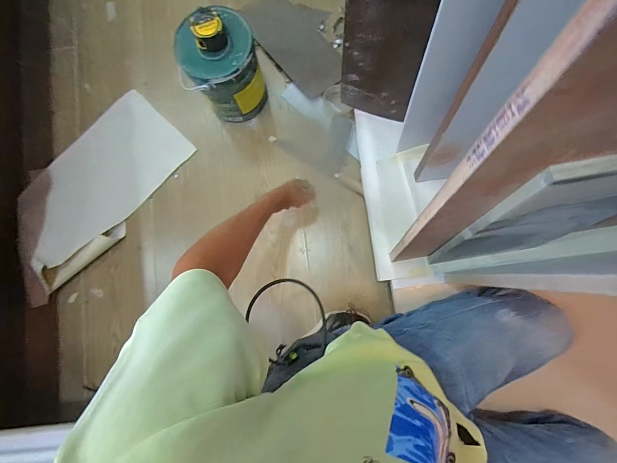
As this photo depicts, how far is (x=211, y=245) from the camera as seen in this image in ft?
1.225

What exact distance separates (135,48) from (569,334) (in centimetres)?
126.4

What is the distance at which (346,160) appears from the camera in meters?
0.822

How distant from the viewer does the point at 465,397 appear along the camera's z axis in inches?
17.95

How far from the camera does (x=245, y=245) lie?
1.430ft

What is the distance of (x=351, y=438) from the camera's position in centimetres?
21.4

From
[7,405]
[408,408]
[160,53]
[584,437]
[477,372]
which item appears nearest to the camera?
[408,408]

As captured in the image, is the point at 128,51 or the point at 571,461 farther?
the point at 128,51

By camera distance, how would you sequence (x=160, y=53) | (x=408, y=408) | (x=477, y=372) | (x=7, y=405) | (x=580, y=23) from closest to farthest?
1. (x=580, y=23)
2. (x=408, y=408)
3. (x=477, y=372)
4. (x=7, y=405)
5. (x=160, y=53)

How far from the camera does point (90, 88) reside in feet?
2.989

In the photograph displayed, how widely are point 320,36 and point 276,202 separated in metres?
0.612

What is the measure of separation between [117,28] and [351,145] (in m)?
0.806

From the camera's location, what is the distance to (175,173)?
0.856 meters

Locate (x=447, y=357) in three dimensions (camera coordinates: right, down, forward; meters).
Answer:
(0.208, 0.188, 0.471)

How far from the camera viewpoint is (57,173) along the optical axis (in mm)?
839

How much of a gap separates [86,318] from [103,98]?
627mm

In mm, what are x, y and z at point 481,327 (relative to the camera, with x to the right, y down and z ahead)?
(275, 152, 502)

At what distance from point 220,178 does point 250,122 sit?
179 millimetres

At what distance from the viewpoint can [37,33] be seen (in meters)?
0.994

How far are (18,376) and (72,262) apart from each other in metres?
0.299

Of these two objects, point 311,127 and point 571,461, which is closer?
point 571,461

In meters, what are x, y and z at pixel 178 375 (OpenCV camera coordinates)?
(-0.073, 0.081, 0.173)
